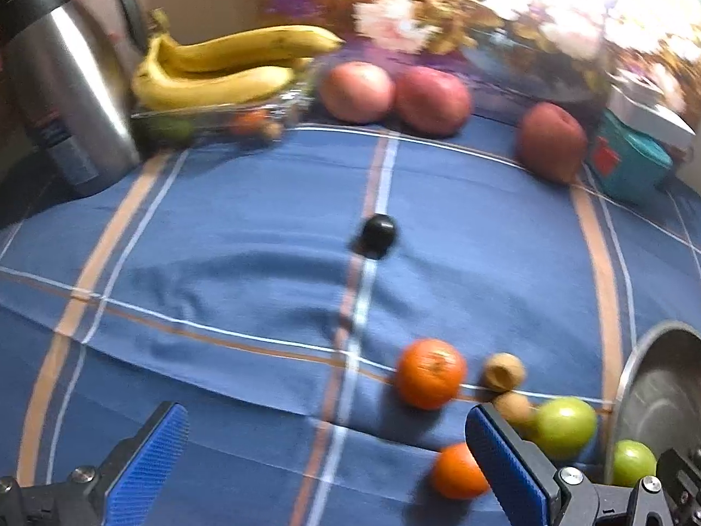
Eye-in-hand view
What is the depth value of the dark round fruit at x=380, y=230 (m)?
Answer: About 0.223 metres.
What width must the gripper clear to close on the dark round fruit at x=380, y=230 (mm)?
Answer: 24 millimetres or so.
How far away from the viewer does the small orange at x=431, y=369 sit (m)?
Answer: Somewhere near 0.167 metres.
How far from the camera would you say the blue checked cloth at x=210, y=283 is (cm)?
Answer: It's roughly 23.0 centimetres from the lens.
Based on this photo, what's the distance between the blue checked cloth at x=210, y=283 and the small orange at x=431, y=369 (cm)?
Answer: It comes to 16.0 centimetres.
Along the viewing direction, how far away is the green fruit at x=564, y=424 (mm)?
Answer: Looks like 145 millimetres.
